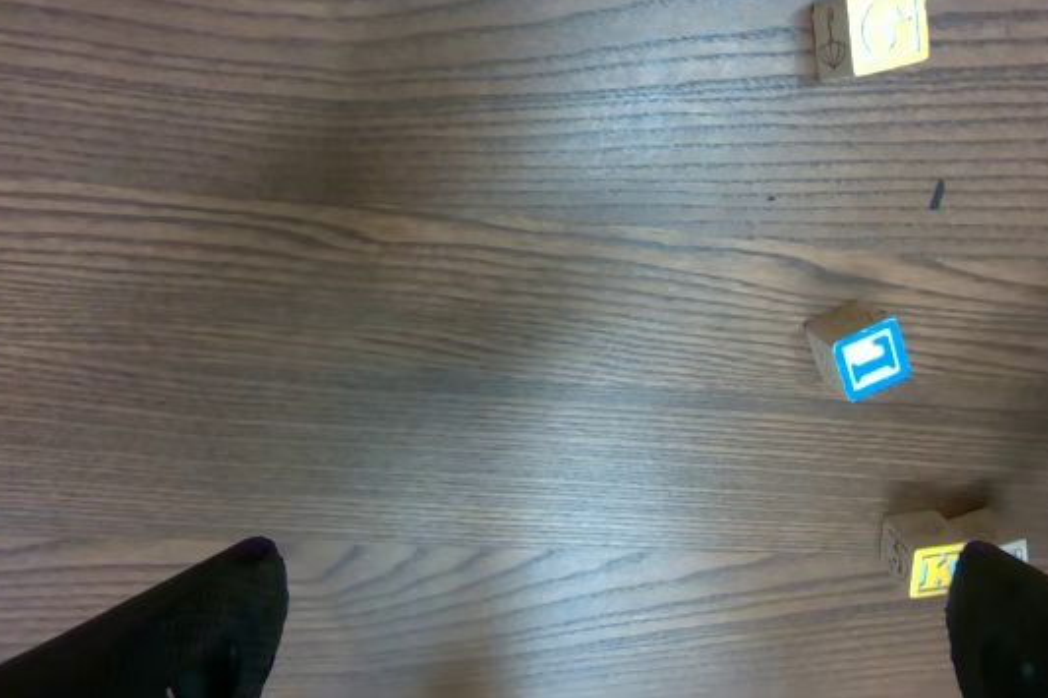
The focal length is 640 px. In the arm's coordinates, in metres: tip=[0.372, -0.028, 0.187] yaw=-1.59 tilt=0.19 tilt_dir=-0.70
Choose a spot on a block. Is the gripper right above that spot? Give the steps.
Block: pixel (870, 24)
Going straight down, the gripper lands at: (552, 291)
Error right in the image ≈ 0.116 m
Error up in the image ≈ 0.105 m
Image right, in the arm's axes = (cos(yaw), sin(yaw)) = (cos(-1.59), sin(-1.59)) = (-0.019, -1.000)
Image up, in the arm's axes = (-sin(yaw), cos(yaw)) = (1.000, -0.019)
Move = error right · image right + error up · image up = 0.116 · (-0.019, -1.000) + 0.105 · (1.000, -0.019) = (0.103, -0.118) m
Target = tip + move = (0.372, -0.028) + (0.103, -0.118) = (0.475, -0.146) m
Length of the move = √(0.103² + (-0.118)²) = 0.157 m
Lined up (within 0.02 m)? 0.157 ≥ 0.02, so no
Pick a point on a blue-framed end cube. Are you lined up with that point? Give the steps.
Blue-framed end cube: pixel (870, 354)
Going straight down, the gripper lands at: (552, 291)
Error right in the image ≈ 0.134 m
Error up in the image ≈ -0.023 m
Image right, in the arm's axes = (cos(yaw), sin(yaw)) = (cos(-1.59), sin(-1.59)) = (-0.019, -1.000)
Image up, in the arm's axes = (-sin(yaw), cos(yaw)) = (1.000, -0.019)
Move = error right · image right + error up · image up = 0.134 · (-0.019, -1.000) + (-0.023) · (1.000, -0.019) = (-0.026, -0.134) m
Target = tip + move = (0.372, -0.028) + (-0.026, -0.134) = (0.346, -0.162) m
Length of the move = √((-0.026)² + (-0.134)²) = 0.136 m
Lined up (within 0.02 m)? 0.136 ≥ 0.02, so no
